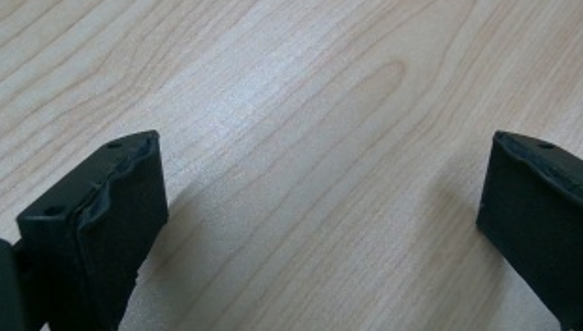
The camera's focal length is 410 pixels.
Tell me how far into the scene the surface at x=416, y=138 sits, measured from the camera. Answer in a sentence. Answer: The surface at x=416, y=138 is at a depth of 11.1 centimetres.
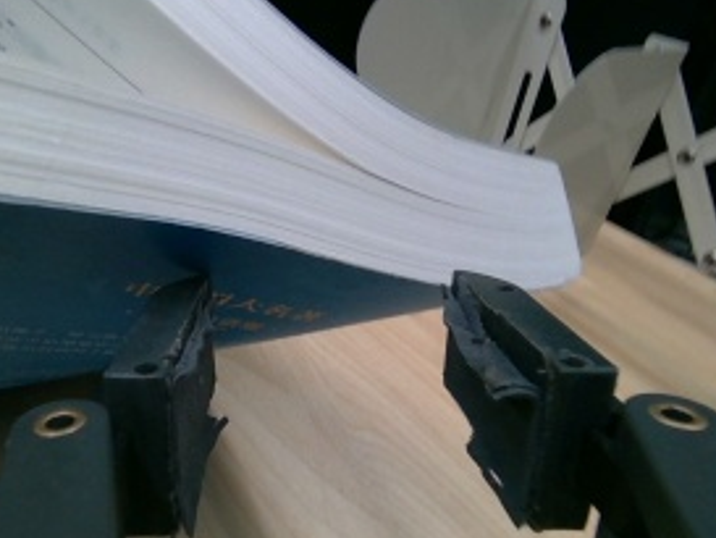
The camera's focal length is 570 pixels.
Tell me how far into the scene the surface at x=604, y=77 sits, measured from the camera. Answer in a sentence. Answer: The surface at x=604, y=77 is at a depth of 30.0 centimetres.
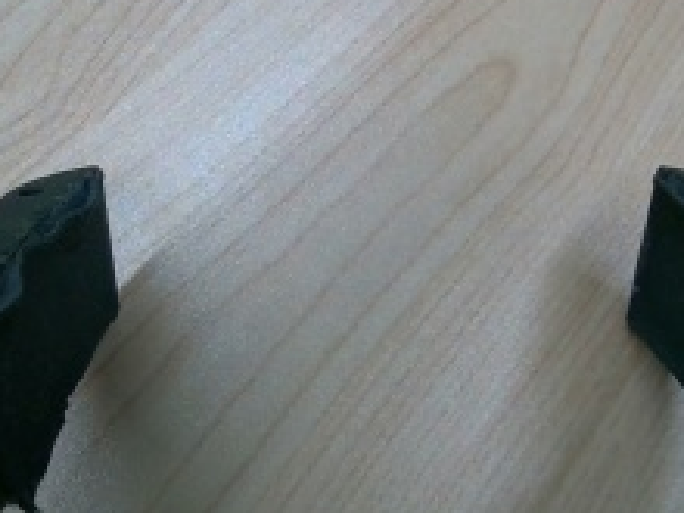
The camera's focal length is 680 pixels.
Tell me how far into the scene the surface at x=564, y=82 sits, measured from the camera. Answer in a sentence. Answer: The surface at x=564, y=82 is at a depth of 11.9 centimetres.
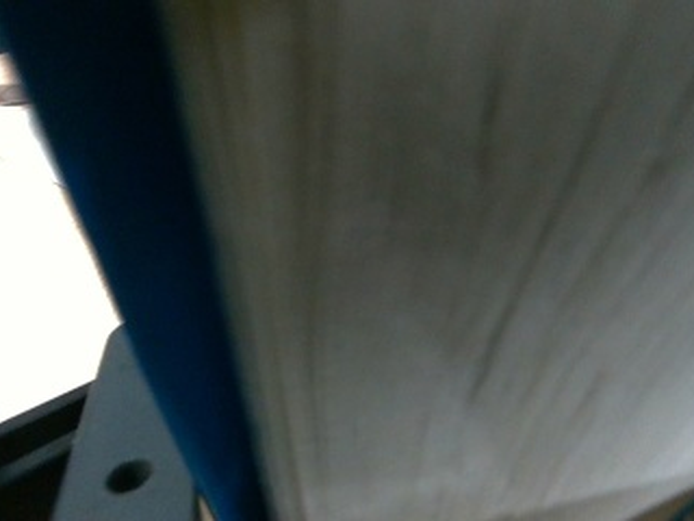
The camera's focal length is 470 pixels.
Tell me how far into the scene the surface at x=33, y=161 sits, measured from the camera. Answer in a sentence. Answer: The surface at x=33, y=161 is at a depth of 33.6 centimetres.
